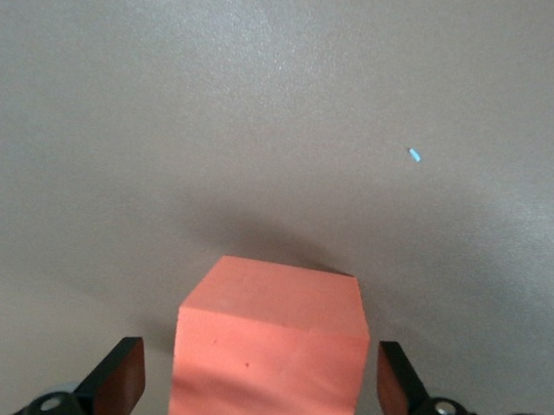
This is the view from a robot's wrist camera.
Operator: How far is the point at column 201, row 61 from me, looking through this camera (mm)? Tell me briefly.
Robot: That's 173 millimetres.
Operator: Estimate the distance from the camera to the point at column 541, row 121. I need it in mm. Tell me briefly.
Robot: I'd say 162 millimetres.
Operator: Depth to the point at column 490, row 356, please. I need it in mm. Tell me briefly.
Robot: The point at column 490, row 356 sits about 181 millimetres away.
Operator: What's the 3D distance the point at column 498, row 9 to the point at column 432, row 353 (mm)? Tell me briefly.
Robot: Around 151 millimetres.
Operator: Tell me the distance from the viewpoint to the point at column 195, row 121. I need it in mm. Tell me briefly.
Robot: Estimated at 178 millimetres.
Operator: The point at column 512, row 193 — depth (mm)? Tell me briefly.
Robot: 168 millimetres, roughly.
